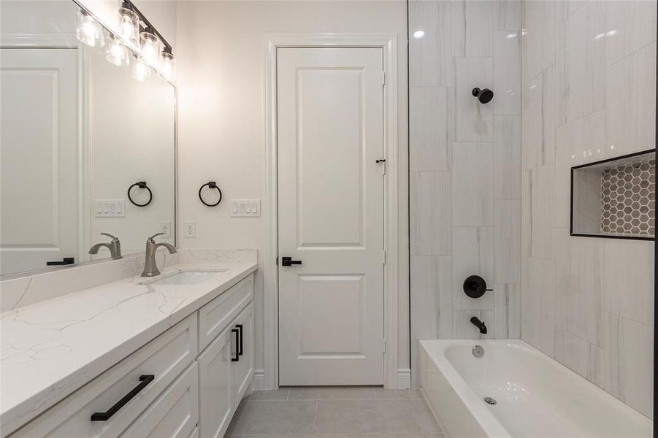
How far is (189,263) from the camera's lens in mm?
2025

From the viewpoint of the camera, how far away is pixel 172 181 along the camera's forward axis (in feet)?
6.53

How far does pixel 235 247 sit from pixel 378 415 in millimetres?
1416

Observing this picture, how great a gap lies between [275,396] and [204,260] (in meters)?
1.04

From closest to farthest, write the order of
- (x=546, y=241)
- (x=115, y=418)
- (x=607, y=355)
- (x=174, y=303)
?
(x=115, y=418) < (x=174, y=303) < (x=607, y=355) < (x=546, y=241)

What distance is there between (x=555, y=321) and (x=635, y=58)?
1.37 meters

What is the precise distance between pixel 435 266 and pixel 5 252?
6.99 feet

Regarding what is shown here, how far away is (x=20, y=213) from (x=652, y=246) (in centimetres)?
243

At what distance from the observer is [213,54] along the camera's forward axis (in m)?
2.03

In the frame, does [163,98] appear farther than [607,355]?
Yes

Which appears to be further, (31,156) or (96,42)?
(96,42)

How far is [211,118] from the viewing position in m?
2.04

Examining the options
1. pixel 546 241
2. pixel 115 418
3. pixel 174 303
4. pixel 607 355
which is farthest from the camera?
pixel 546 241

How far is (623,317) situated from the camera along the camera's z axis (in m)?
1.30

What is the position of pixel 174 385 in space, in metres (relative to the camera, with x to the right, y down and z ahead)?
(-0.53, 0.57, 0.99)

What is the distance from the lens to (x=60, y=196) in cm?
119

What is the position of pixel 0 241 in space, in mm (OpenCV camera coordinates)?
(-1122, 76, 988)

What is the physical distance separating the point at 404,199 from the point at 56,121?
1860 mm

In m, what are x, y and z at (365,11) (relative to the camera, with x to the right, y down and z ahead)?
(0.25, -1.45, 2.02)

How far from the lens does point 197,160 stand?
205 cm

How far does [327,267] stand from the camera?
204cm

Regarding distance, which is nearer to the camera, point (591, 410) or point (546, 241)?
point (591, 410)

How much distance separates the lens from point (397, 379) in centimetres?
203
